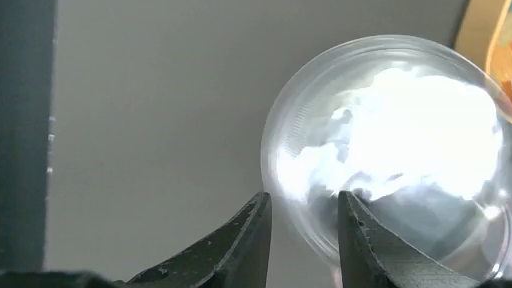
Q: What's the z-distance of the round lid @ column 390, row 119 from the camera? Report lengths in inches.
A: 5.9 inches
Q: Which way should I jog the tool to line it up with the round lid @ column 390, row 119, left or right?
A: right
